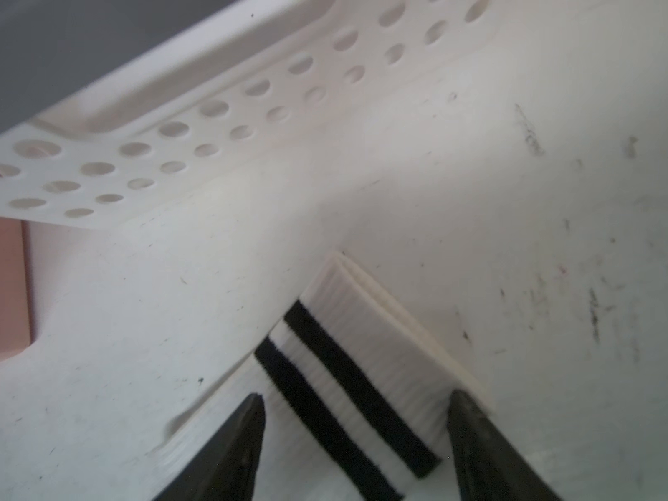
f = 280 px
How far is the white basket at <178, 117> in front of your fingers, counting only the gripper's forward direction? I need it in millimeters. Approx. 27 mm.
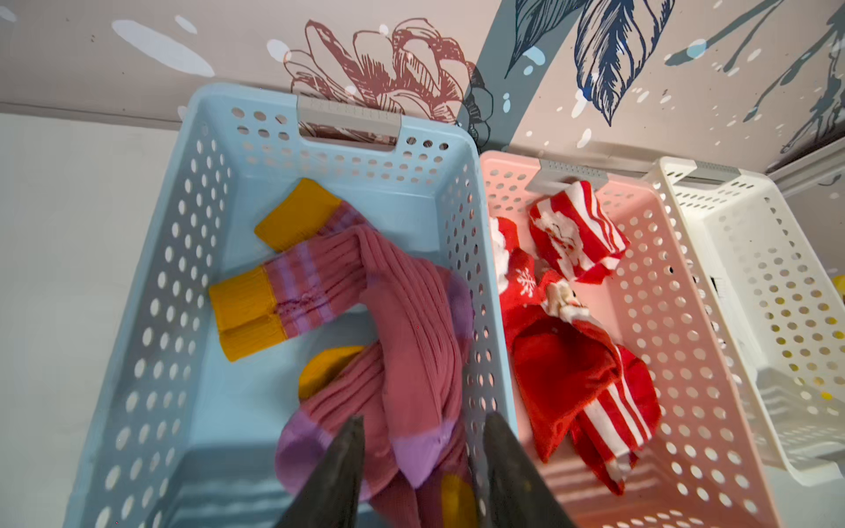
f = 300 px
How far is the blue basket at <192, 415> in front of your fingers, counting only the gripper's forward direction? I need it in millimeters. Approx. 72 mm.
